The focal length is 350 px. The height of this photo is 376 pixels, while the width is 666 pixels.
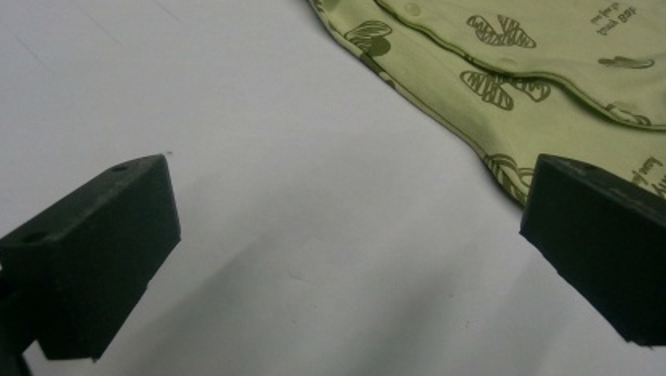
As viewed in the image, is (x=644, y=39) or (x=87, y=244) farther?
(x=644, y=39)

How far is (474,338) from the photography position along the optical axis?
108 millimetres

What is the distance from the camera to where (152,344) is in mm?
94

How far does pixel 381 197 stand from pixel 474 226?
0.120 ft

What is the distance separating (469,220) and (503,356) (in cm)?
4.7

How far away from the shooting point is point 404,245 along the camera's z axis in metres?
0.122

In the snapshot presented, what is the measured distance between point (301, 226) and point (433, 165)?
6.2 centimetres

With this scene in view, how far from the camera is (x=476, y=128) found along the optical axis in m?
0.151

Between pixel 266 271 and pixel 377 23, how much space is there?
138 mm

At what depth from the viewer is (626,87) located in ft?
0.581

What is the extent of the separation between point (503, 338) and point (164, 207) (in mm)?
106

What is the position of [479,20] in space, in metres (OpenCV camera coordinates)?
(0.087, -0.100, 0.205)

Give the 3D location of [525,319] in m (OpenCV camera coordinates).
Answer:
(0.064, 0.043, 0.114)

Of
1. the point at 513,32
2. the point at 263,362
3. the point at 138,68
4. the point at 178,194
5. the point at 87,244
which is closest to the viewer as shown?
the point at 87,244

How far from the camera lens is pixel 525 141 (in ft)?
0.493

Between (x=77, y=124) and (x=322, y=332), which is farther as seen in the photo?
(x=77, y=124)

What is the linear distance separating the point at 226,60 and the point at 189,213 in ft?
0.269

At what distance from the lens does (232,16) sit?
18.2 centimetres

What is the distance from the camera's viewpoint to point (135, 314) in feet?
0.321

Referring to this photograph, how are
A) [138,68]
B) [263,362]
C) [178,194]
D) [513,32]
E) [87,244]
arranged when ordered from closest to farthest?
[87,244] < [263,362] < [178,194] < [138,68] < [513,32]

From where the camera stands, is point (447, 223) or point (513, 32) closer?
point (447, 223)

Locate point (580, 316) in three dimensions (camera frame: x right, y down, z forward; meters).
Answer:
(0.084, 0.044, 0.117)

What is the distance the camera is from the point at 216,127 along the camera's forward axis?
139mm
